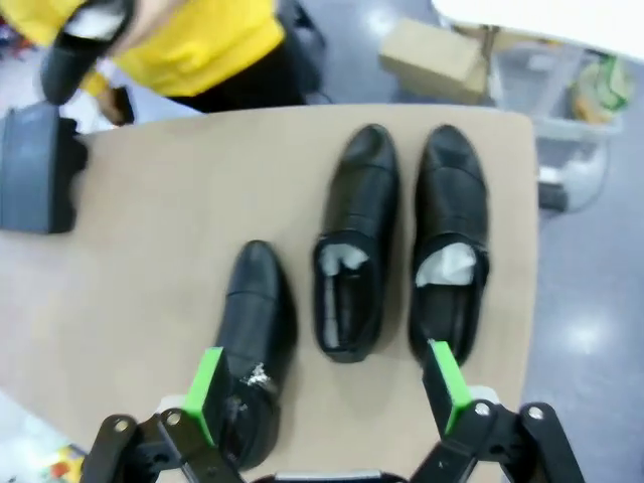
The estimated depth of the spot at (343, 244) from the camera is 13.5 inches.
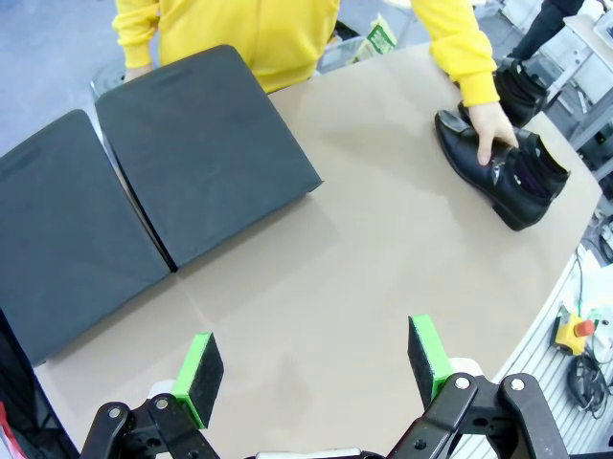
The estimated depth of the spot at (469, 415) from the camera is 3.5 inches.
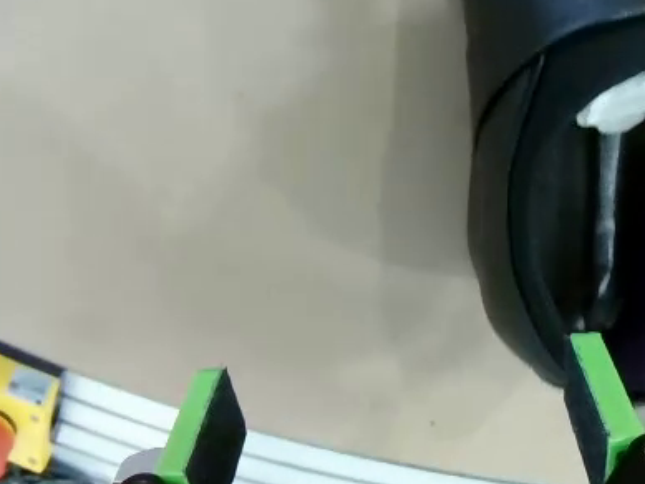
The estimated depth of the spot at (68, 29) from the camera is 8.2 inches.
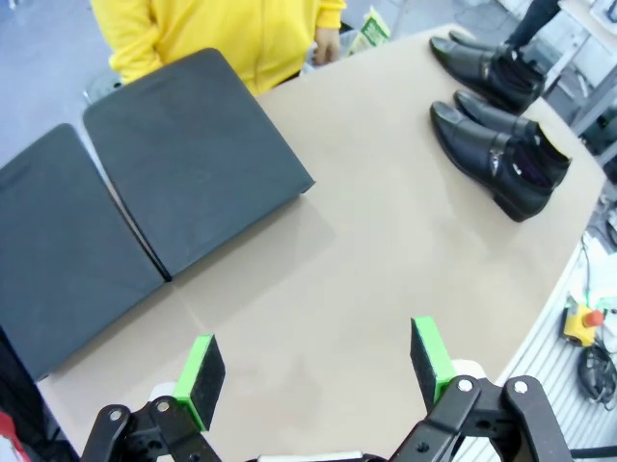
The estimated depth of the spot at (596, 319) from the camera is 22.0 inches.
